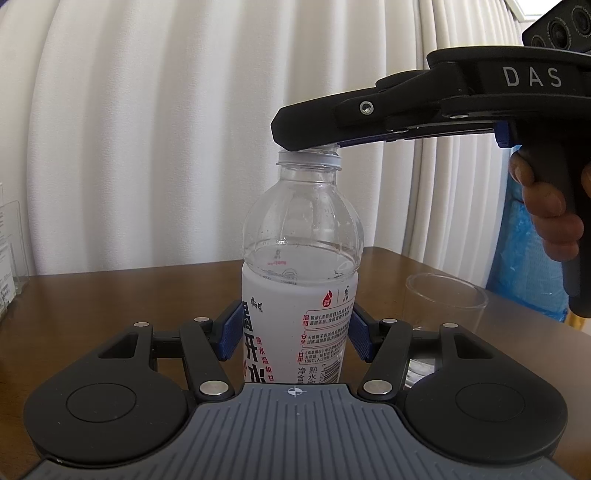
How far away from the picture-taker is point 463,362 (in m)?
0.065

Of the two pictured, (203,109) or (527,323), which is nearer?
(527,323)

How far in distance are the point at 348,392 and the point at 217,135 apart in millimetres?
473

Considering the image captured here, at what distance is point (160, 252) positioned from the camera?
0.458m

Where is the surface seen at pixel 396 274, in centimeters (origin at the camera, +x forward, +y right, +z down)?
(47.0, 17.9, 5.3)

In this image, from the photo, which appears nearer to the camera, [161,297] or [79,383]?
[79,383]

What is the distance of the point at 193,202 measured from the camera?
0.445 meters

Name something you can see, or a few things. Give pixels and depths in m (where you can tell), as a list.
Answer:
- clear plastic water bottle [299, 259]
- clear empty glass [443, 299]
- brown table [111, 295]: 0.298 m
- blue bag [528, 259]: 0.916 m

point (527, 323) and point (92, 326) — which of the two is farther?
point (527, 323)

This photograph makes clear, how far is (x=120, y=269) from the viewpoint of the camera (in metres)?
0.375

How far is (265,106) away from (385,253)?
401 mm

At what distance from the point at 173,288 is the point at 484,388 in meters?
0.370

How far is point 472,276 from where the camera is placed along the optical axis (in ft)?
3.285

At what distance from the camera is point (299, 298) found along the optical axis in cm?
11.7

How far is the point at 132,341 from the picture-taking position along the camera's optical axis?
0.079 meters

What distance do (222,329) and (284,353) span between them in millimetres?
38

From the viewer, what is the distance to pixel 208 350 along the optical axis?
0.077 m

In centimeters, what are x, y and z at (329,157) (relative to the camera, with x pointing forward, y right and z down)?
(11.1, 1.4, -3.6)
